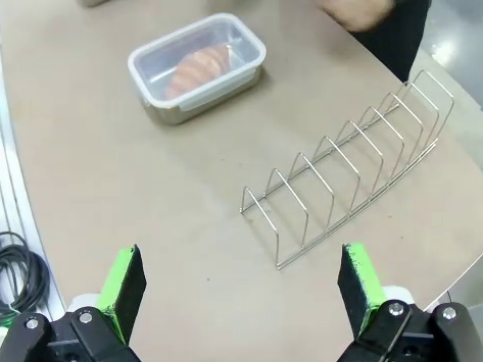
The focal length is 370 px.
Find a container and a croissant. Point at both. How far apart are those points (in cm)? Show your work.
Container: at (153, 63), depth ≈ 56.4 cm
Croissant: at (201, 66), depth ≈ 52.9 cm
Gap in the image plane ≈ 7.6 cm
Depth gap = 56.4 - 52.9 = 3.5 cm
Distance = √(gap in the image plane² + depth gap²) = √(7.6² + 3.5²) = 8.4 cm
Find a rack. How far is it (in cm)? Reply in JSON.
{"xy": [376, 148], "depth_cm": 46.6}
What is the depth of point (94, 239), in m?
0.480
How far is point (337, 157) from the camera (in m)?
0.471
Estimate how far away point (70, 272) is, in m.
0.457
